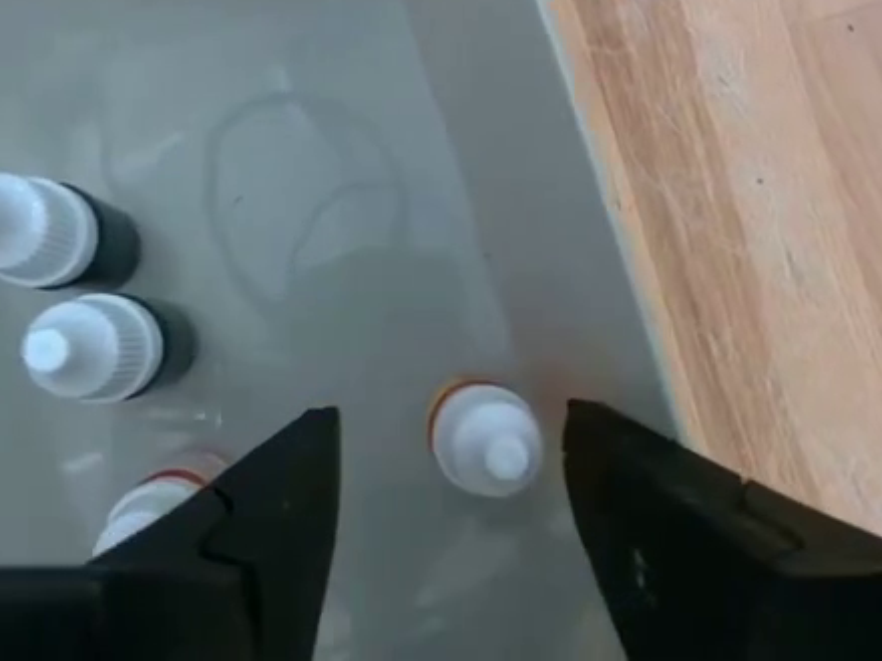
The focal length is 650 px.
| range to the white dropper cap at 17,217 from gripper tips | 7.3 cm |
